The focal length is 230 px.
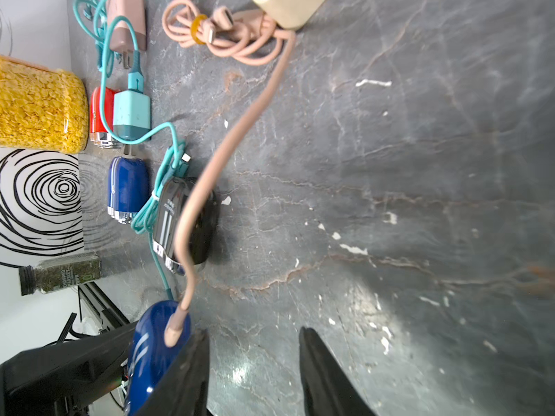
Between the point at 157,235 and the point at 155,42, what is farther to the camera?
the point at 155,42

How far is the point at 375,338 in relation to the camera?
0.396 feet

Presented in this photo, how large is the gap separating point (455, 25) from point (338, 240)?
0.093 m

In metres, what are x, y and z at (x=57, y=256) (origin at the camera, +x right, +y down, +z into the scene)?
(-0.503, 0.104, 0.483)

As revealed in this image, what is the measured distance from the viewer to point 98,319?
1.424 feet

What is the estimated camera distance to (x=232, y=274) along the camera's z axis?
0.182 meters

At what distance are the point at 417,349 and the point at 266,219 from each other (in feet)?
0.321

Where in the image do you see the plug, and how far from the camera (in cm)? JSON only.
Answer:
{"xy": [176, 327], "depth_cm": 11.5}

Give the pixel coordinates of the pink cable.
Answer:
(245,118)

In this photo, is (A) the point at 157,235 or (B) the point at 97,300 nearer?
(A) the point at 157,235

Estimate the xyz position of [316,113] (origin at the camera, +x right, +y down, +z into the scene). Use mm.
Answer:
(20, -48, 129)

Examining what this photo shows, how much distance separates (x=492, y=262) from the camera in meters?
0.094

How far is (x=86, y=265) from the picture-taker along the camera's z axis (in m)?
0.379

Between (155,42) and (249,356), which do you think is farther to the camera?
(155,42)

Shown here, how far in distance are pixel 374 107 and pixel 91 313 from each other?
2.018 feet

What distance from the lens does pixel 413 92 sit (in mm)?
103

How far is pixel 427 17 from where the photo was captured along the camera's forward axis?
0.099 meters

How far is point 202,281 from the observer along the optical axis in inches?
8.15
